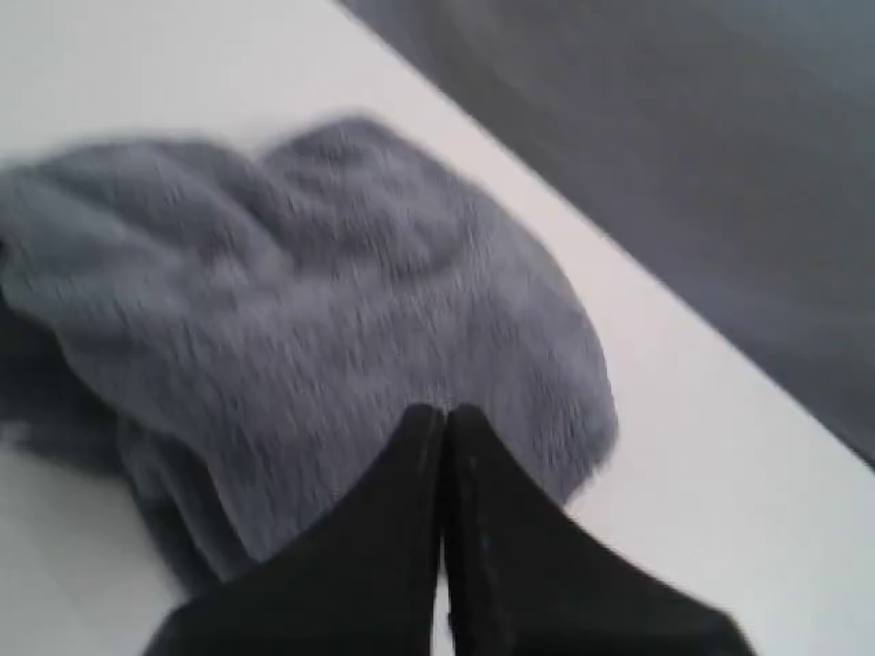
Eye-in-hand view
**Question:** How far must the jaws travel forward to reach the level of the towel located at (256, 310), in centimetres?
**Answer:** 8.0

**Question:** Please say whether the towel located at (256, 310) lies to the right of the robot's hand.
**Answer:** No

